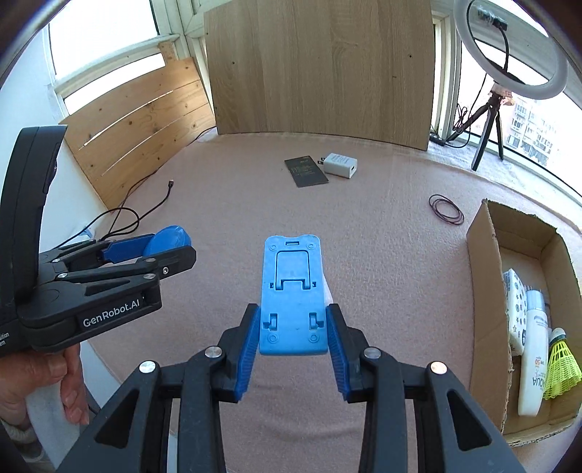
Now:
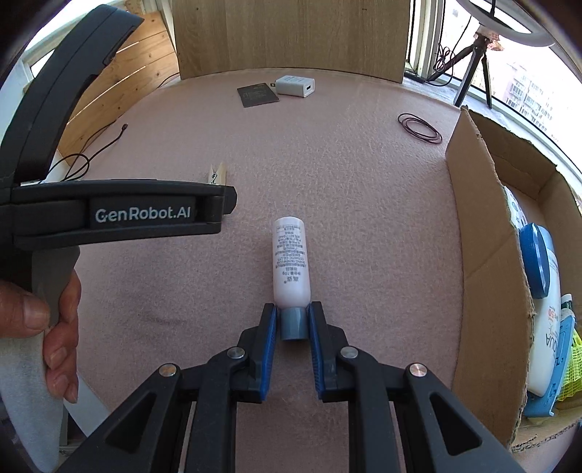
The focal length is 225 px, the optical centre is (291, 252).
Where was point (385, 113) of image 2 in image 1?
[418, 195]
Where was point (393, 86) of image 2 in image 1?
[420, 156]
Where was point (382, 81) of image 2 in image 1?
[410, 151]
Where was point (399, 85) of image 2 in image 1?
[425, 154]
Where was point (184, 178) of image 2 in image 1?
[258, 262]
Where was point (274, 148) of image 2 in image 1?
[335, 239]
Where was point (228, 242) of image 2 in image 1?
hidden
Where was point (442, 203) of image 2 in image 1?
[463, 283]
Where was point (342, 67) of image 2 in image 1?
[374, 135]
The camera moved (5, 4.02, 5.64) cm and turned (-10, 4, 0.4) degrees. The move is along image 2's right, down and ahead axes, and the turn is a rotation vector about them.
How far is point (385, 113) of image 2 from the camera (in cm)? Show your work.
Same point in image 1: (418, 195)
Lens distortion: too large to triangulate
Depth ≈ 23.0 cm
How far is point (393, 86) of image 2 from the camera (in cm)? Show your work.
Same point in image 1: (420, 156)
Lens distortion: too large to triangulate
Depth ≈ 28.8 cm
